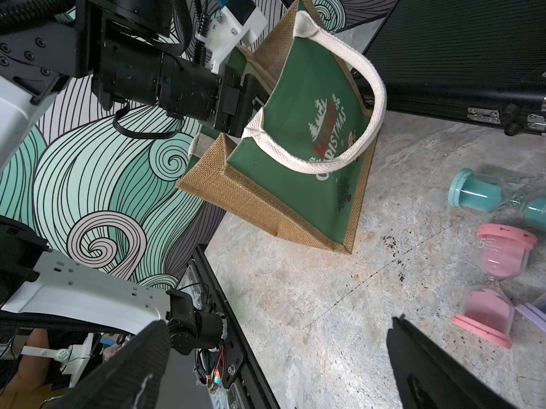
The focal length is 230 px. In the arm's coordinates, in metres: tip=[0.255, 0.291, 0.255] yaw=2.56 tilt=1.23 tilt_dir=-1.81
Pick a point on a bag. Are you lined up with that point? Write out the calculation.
Bag: pixel (290, 181)
Spot straight below the gripper: (435, 365)
Gap right in the picture ≈ -0.060 m
Gap up in the picture ≈ 0.173 m
Picture right, in the arm's axes = (cos(yaw), sin(yaw)) = (cos(2.56), sin(2.56)) = (-0.836, 0.549)
Picture up, in the arm's axes = (-sin(yaw), cos(yaw)) = (-0.549, -0.836)
Move = gap right · picture right + gap up · picture up = -0.060 · (-0.836, 0.549) + 0.173 · (-0.549, -0.836) = (-0.045, -0.178) m
New position = tip + move = (0.255, 0.291) + (-0.045, -0.178) = (0.210, 0.113) m
Length of the move = √((-0.045)² + (-0.178)²) = 0.184 m
Lined up (within 0.02 m)? 0.184 ≥ 0.02, so no
